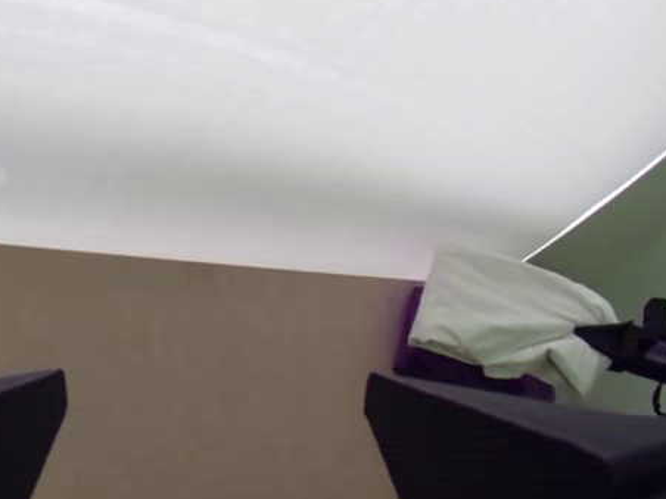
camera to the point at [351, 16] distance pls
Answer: About 415 mm.
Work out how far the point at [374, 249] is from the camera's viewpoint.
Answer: About 853 mm.
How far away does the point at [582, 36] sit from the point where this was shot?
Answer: About 539 mm.
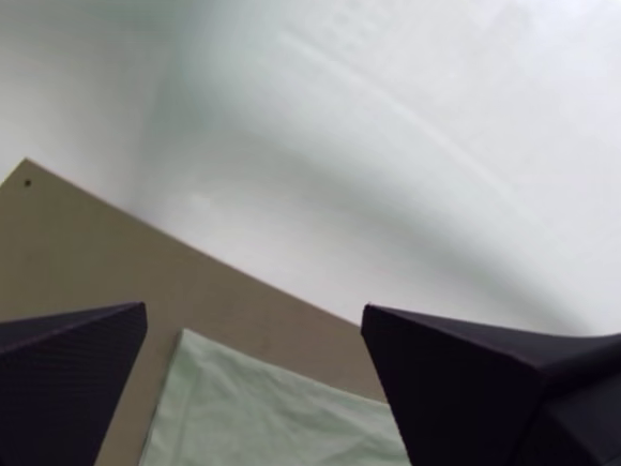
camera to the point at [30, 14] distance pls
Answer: About 216 mm.
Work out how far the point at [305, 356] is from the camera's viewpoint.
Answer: About 366 mm.
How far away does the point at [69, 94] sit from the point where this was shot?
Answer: About 289 mm.
